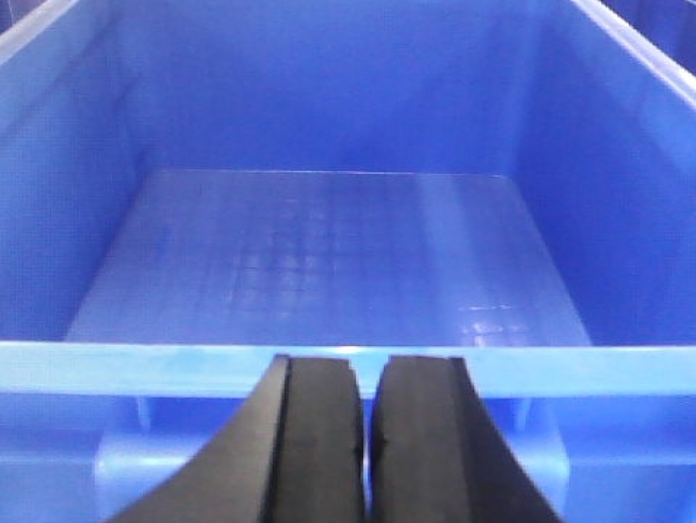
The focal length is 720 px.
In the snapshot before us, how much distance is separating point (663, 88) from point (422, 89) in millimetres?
235

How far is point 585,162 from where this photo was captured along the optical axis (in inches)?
16.22

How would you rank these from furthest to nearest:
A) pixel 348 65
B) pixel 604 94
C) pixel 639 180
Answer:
pixel 348 65, pixel 604 94, pixel 639 180

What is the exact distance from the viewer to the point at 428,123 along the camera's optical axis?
0.546 meters

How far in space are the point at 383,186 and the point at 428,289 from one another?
136 mm

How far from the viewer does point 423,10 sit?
1.659 ft

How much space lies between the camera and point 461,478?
0.281 ft

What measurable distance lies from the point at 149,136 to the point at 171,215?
0.073 meters

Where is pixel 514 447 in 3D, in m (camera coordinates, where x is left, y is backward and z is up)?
(-0.039, -0.172, -0.044)

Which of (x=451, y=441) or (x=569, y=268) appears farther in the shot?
(x=569, y=268)

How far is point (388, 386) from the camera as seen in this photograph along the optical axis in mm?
105

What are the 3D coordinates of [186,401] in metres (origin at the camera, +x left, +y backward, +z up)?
(0.038, -0.170, -0.033)

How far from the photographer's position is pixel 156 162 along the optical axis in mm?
557

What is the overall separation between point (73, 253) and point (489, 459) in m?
0.362

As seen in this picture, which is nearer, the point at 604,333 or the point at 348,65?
the point at 604,333

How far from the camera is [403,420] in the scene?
0.097 meters

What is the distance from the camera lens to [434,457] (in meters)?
0.089

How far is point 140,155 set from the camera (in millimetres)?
525

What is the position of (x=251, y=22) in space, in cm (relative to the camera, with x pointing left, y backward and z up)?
(6.8, -50.7, 16.9)

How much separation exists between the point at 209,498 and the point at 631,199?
319 millimetres

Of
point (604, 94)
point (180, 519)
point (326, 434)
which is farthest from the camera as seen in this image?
point (604, 94)

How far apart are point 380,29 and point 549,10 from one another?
0.116 m

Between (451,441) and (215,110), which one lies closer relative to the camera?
(451,441)
